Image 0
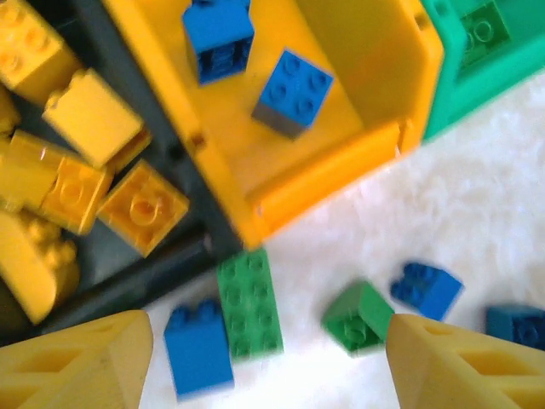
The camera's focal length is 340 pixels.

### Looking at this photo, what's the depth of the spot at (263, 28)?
21.3 cm

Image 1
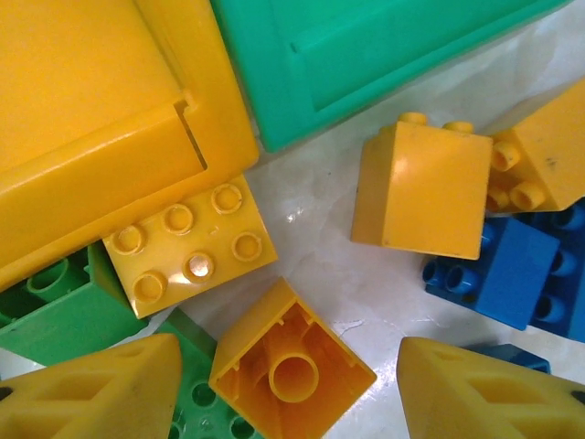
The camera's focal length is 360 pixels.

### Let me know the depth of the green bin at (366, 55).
9.6 cm

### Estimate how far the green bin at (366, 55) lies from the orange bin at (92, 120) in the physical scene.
9.3 cm

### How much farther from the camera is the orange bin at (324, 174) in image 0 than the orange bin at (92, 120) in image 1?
5.4 cm

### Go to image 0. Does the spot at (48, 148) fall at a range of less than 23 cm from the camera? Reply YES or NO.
YES

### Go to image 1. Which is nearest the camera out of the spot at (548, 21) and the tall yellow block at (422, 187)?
the tall yellow block at (422, 187)

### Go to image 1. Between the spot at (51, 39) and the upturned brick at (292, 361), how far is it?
13.2 cm

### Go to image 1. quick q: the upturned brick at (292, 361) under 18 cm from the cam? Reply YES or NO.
YES

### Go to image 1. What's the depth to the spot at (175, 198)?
10.2 cm

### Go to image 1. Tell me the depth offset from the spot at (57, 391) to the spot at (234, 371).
3.1 cm

